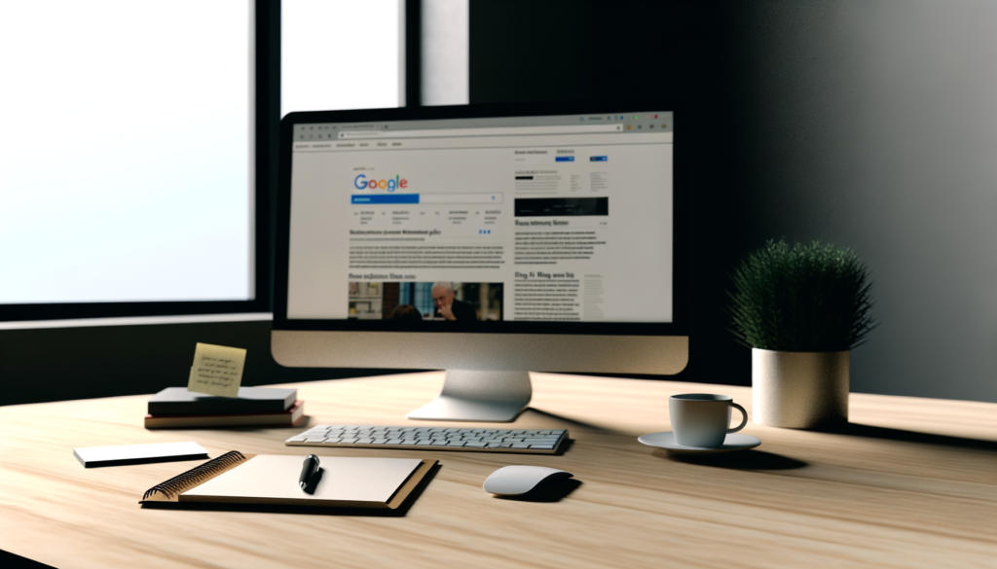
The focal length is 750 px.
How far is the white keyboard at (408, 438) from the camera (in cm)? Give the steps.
Opposite edges: (296, 435), (561, 442)
Real size across the view ≈ 31.2 cm
Size in pixels = √((561 − 296)² + (442 − 435)²) = 265 px
Depth = focal length × real size ÷ size in pixels = 750 × 31.2 ÷ 265 = 88.3 cm
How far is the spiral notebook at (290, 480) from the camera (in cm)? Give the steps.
Opposite edges: (153, 486), (412, 491)
Real size across the view ≈ 23.0 cm
Size in pixels = √((412 − 153)² + (491 − 486)²) = 259 px
Depth = focal length × real size ÷ size in pixels = 750 × 23.0 ÷ 259 = 66.6 cm
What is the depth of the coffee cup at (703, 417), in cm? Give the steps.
Opposite edges: (670, 419), (747, 419)
Real size across the view ≈ 8.4 cm
Size in pixels = 747 − 670 = 77 px
Depth = focal length × real size ÷ size in pixels = 750 × 8.4 ÷ 77 = 81.8 cm
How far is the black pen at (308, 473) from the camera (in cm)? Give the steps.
Opposite edges: (313, 454), (305, 489)
Real size across the view ≈ 3.3 cm
Size in pixels = √((313 − 305)² + (489 − 454)²) = 36 px
Depth = focal length × real size ÷ size in pixels = 750 × 3.3 ÷ 36 = 68.8 cm
